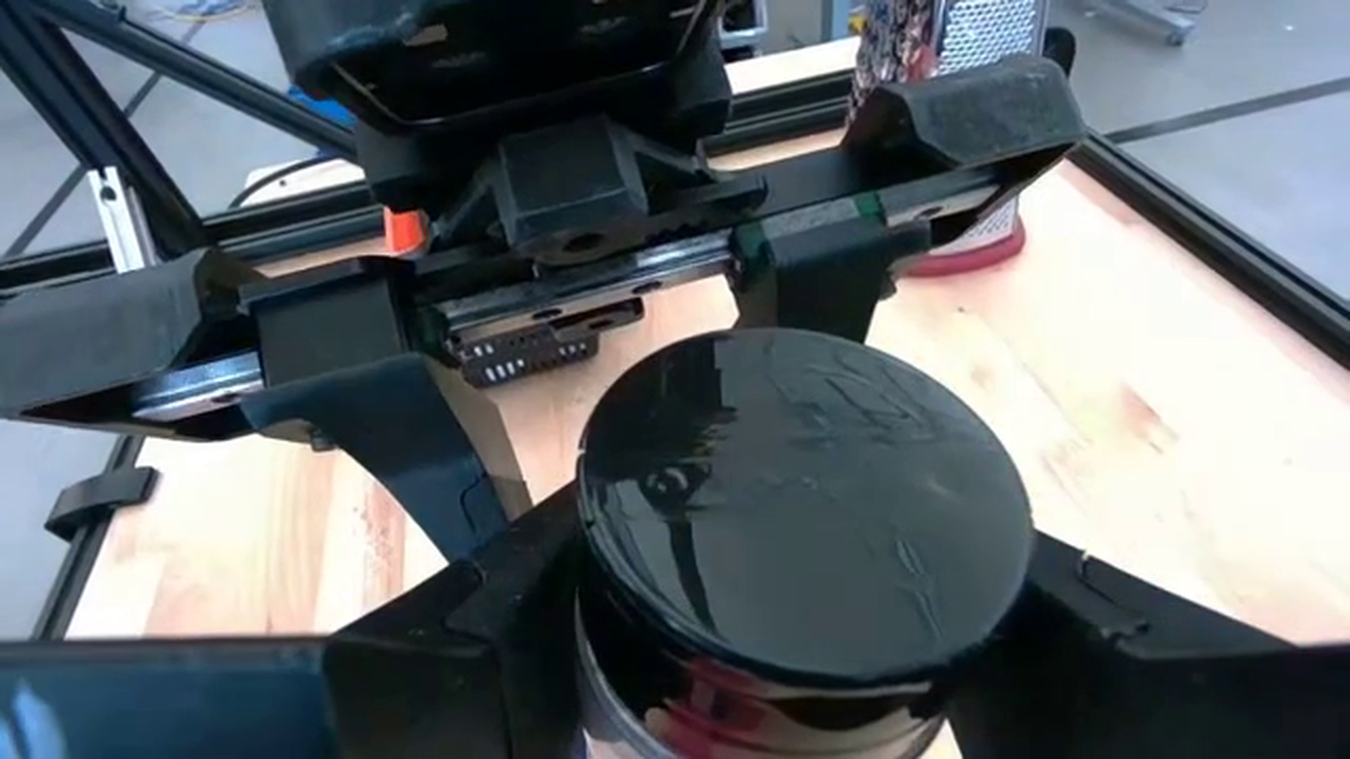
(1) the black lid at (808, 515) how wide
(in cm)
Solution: 5cm.
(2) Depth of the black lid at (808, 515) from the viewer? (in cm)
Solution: 7cm.
